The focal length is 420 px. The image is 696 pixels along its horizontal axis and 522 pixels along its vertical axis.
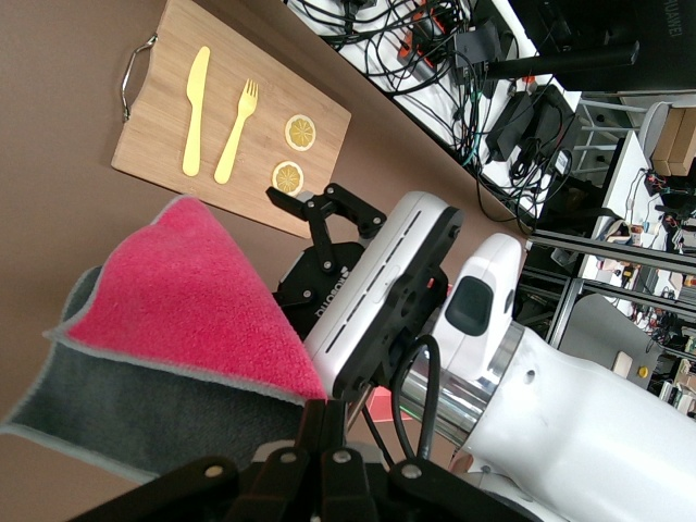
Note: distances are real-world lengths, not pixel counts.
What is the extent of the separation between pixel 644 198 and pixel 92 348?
275.1cm

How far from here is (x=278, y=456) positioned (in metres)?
0.12

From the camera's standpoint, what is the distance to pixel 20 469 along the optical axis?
551 mm

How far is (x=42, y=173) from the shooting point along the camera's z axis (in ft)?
1.63

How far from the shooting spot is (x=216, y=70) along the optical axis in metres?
0.60

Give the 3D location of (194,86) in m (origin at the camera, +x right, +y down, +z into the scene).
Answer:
(-0.219, -0.249, 0.581)

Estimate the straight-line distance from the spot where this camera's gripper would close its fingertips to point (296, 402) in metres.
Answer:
0.02

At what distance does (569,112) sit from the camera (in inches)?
50.00

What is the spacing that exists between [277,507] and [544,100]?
1331 millimetres

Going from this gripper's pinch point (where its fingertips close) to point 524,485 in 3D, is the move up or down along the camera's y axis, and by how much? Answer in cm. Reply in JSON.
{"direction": "down", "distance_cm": 7.1}

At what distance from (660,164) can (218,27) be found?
8.607 ft

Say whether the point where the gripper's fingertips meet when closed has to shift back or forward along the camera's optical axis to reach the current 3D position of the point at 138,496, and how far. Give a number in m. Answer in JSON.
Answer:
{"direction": "back", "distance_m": 0.066}

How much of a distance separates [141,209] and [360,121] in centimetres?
43.0

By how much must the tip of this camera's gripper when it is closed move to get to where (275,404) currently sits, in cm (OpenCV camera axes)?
(-2.4, 0.0, 2.6)

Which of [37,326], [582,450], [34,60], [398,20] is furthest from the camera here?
[398,20]

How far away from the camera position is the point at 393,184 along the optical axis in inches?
35.70

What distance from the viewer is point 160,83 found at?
553 millimetres

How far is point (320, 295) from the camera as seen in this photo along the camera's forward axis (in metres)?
0.26

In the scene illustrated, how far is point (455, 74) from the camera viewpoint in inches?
36.61

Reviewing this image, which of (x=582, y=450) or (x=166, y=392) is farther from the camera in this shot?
(x=582, y=450)

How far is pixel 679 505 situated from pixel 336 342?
7.78 inches

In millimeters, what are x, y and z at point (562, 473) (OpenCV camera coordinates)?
(121, 119, 239)

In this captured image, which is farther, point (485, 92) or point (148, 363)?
point (485, 92)

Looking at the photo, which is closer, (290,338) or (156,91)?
(290,338)

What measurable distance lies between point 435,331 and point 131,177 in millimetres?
494

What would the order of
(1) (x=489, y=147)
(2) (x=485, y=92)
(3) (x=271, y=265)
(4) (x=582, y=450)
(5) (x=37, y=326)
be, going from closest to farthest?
(4) (x=582, y=450) < (5) (x=37, y=326) < (3) (x=271, y=265) < (2) (x=485, y=92) < (1) (x=489, y=147)

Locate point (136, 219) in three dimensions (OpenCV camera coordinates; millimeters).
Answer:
(-297, -64, 578)
